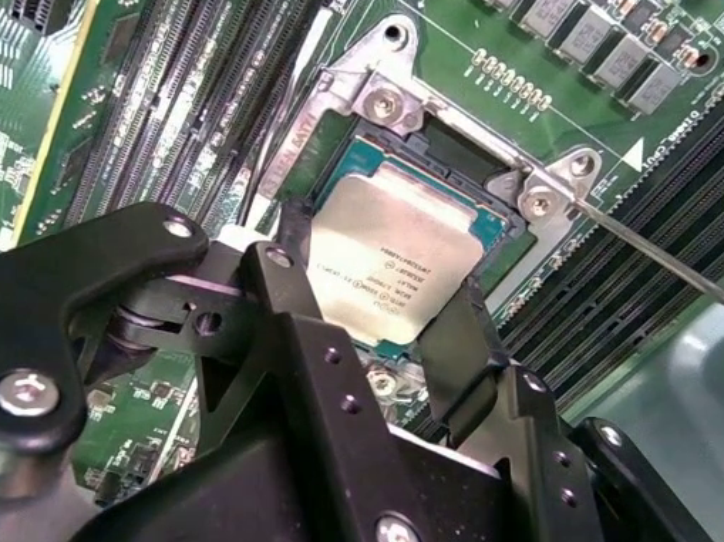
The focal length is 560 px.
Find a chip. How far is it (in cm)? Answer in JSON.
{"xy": [406, 245], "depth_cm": 14.1}
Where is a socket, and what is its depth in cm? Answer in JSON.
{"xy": [306, 154], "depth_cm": 13.6}
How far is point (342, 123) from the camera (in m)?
0.132
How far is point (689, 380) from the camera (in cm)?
16.1
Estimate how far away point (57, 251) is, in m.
0.084
